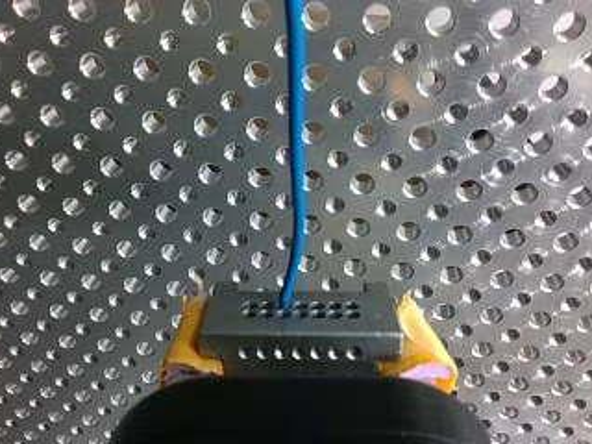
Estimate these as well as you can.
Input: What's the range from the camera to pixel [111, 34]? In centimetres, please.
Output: It's about 19.6 centimetres away.
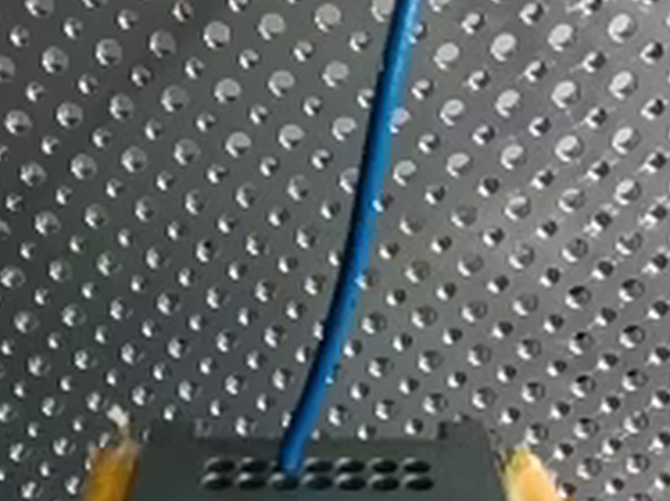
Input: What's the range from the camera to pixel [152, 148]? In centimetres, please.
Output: It's about 40.6 centimetres away.
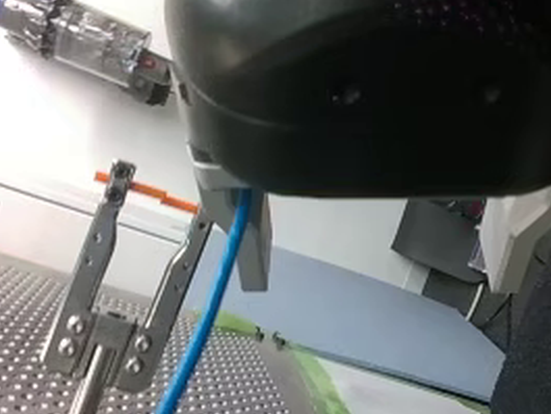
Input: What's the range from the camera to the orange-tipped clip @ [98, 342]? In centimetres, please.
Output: It's about 19.1 centimetres away.
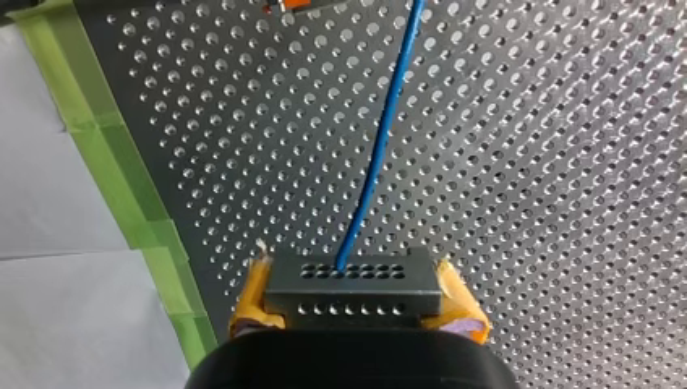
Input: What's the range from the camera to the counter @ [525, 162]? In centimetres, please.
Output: It's about 40.8 centimetres away.
